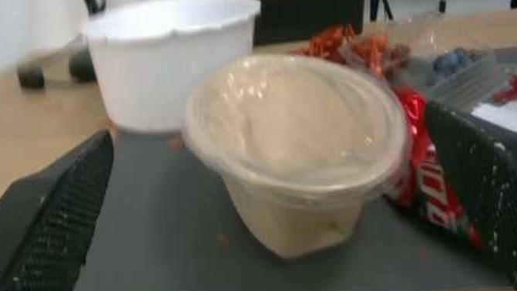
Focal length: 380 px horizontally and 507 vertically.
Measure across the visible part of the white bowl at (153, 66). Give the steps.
Real size ~ 18.0 cm
Edges: (96, 77), (252, 49)
Size in pixels = sqrt((252 - 96)**2 + (77 - 49)**2) = 158 px
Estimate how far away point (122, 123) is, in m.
0.43
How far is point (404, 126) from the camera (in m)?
0.22
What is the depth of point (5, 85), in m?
0.65
